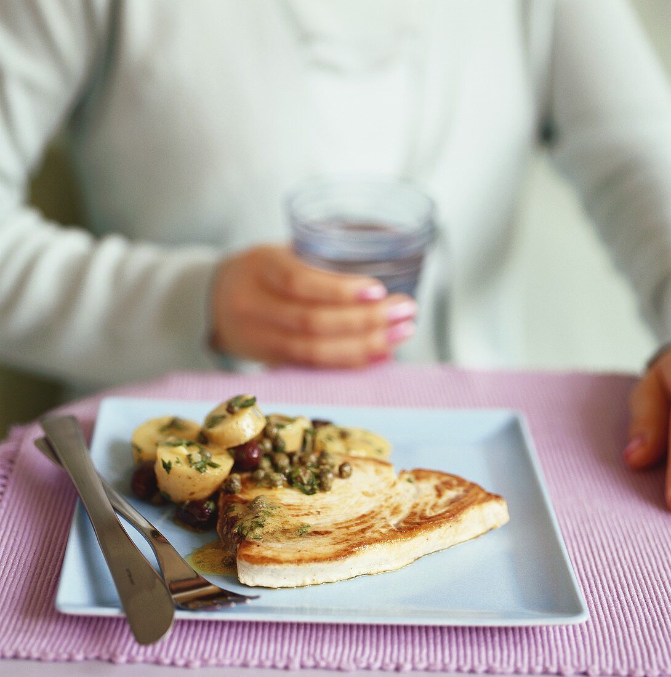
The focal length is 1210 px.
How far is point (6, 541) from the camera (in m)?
0.621
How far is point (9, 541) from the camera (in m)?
0.622
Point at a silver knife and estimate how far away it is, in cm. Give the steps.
Position in the image: (114, 536)
Edges: (55, 416), (160, 637)
Size in the image = √((160 − 55)² + (637 − 416)²) = 245 px
True size ≈ 11.8 cm
Distance from the camera = focal length × true size / size in the image = 1210 × 11.8 / 245 = 58.3 cm
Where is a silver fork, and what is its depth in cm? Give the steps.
Position in the image: (167, 557)
Edges: (39, 437), (222, 608)
Size in the image = √((222 − 39)² + (608 − 437)²) = 250 px
True size ≈ 11.8 cm
Distance from the camera = focal length × true size / size in the image = 1210 × 11.8 / 250 = 57.1 cm
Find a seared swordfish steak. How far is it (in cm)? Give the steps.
Position in the image: (351, 523)
Edges: (223, 541), (503, 503)
Size in the image = √((503 − 223)² + (541 − 503)²) = 283 px
True size ≈ 14.5 cm
Distance from the camera = focal length × true size / size in the image = 1210 × 14.5 / 283 = 62.0 cm
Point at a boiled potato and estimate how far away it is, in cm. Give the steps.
Position in the image: (189, 469)
Edges: (154, 466), (229, 472)
Size in the image = √((229 − 154)² + (472 − 466)²) = 75 px
True size ≈ 4.0 cm
Distance from the camera = focal length × true size / size in the image = 1210 × 4.0 / 75 = 64.5 cm
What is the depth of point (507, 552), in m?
0.623
